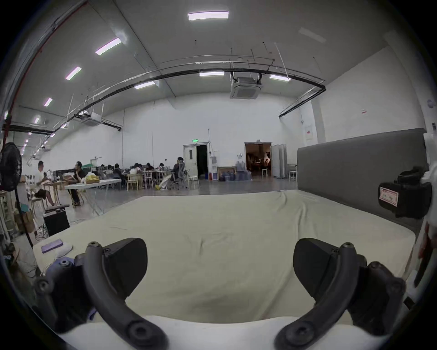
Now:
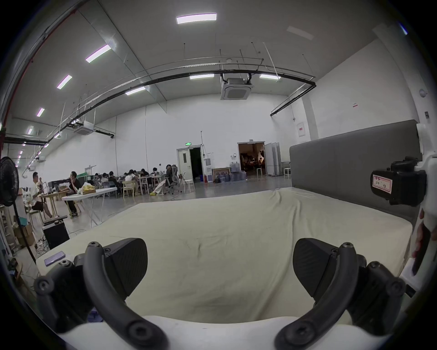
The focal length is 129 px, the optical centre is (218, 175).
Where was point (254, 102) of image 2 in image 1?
[263, 102]
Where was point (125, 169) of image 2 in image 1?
[131, 162]
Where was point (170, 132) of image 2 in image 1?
[177, 128]
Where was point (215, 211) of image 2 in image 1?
[219, 208]
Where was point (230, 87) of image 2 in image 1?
[240, 86]
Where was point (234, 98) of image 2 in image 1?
[243, 97]
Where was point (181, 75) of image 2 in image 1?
[190, 72]
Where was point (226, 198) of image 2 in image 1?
[231, 196]
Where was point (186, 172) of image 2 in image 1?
[191, 169]
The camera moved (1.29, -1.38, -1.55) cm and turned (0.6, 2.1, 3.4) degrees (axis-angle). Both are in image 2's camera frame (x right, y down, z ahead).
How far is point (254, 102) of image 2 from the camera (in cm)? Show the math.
In image 1: (263, 102)
Lens distortion: too large to triangulate
Estimated depth: about 696.7 cm
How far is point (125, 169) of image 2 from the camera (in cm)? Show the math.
In image 1: (131, 162)
Lens distortion: too large to triangulate
Estimated depth: about 688.4 cm
